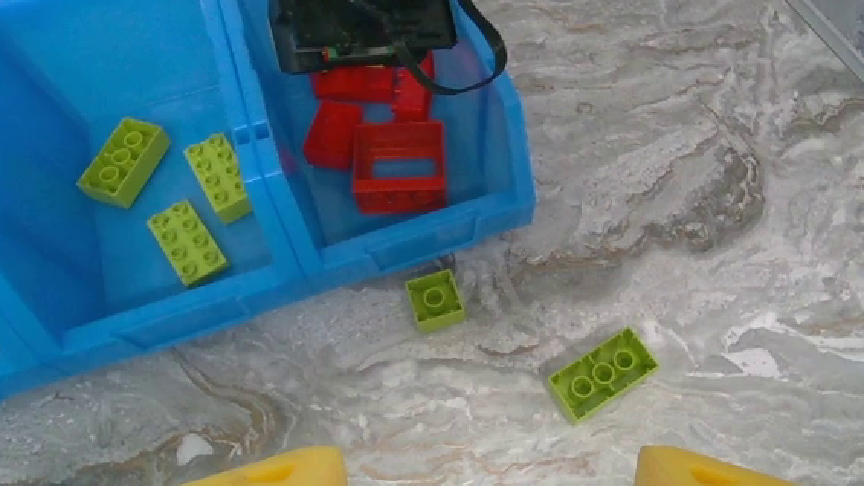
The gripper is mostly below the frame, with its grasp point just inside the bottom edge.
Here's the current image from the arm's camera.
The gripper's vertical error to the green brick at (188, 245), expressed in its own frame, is 4.0 in down.
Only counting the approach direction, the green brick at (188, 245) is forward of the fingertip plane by 12.0 in.
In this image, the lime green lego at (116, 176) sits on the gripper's left.
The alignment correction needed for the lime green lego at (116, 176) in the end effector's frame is 10.5 in to the left and 2.4 in down.
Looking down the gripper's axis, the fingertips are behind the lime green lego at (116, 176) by 13.3 in.
